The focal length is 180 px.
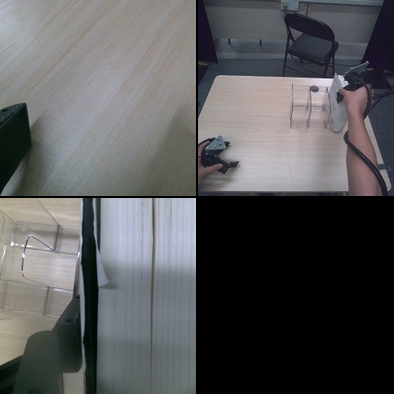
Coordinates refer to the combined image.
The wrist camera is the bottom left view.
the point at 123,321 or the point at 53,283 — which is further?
the point at 53,283

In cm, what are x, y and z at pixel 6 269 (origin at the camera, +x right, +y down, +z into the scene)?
(-14.5, -4.2, 29.9)

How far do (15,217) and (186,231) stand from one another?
30.1cm

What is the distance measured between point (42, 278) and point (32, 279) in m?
0.017

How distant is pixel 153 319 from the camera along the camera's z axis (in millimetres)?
63

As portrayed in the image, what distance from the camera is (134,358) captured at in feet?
0.213

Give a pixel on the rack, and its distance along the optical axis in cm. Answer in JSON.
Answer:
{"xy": [26, 272], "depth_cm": 29.3}

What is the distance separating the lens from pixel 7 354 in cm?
29.4

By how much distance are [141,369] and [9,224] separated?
317 millimetres

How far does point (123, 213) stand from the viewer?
0.209 feet

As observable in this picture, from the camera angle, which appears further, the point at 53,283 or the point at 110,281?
the point at 53,283

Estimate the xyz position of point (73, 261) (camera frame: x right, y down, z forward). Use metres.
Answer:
(-0.038, -0.054, 0.280)

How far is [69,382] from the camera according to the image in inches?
10.81

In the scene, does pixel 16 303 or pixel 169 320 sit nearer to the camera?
pixel 169 320

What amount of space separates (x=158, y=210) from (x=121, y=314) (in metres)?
0.040

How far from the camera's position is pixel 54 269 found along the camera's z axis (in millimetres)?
285

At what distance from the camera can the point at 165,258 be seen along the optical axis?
62 millimetres

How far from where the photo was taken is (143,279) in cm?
6.3
